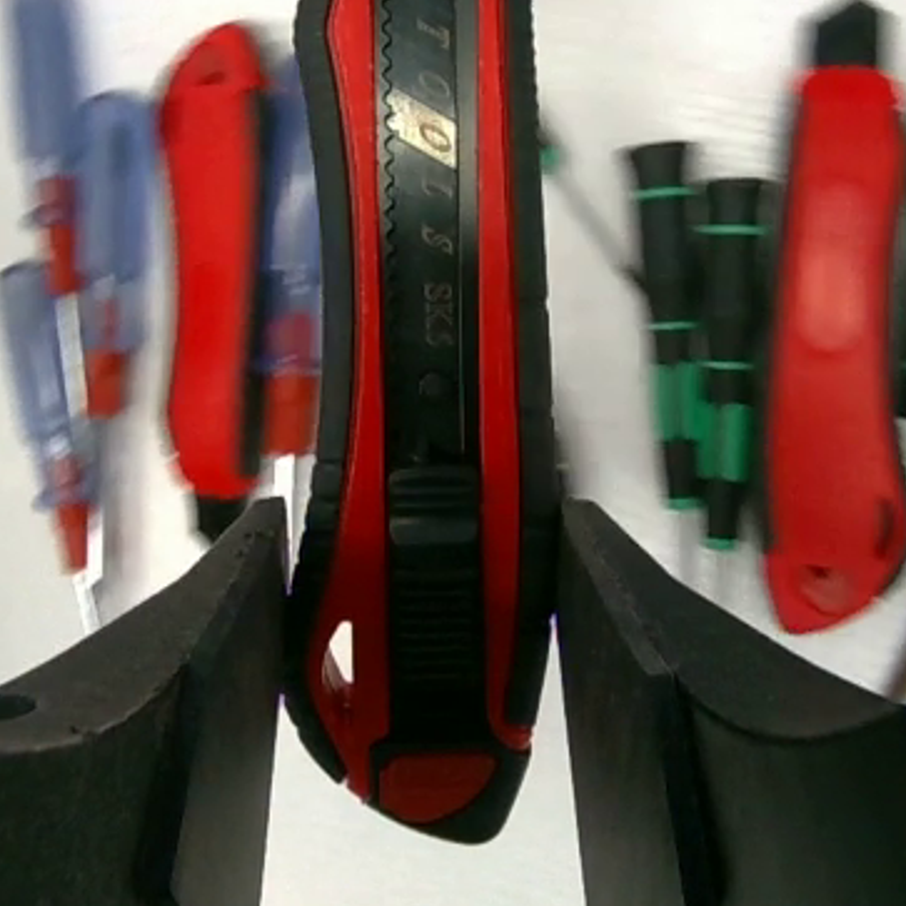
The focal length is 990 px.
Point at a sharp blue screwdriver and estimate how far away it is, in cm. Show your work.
Position in the image: (23, 300)
Opposite edges: (14, 264), (84, 568)
Apparent size = √((84 - 14)² + (568 - 264)²) = 312 px
Physical size ≈ 10.2 cm
Depth = focal length × physical size / apparent size = 990 × 10.2 / 312 = 32.4 cm
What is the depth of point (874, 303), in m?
0.235
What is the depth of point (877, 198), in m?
0.235
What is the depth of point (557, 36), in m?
0.275
